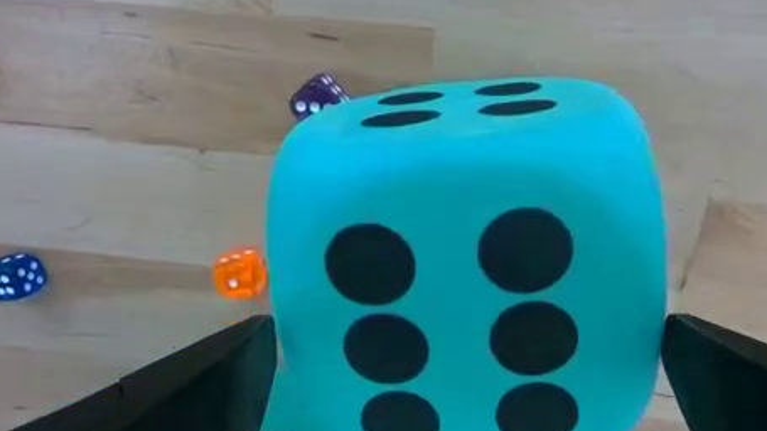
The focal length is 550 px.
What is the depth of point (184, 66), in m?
0.171
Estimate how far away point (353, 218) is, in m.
0.099
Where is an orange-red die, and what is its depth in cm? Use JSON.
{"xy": [240, 268], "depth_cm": 18.7}
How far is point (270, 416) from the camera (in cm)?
18.3
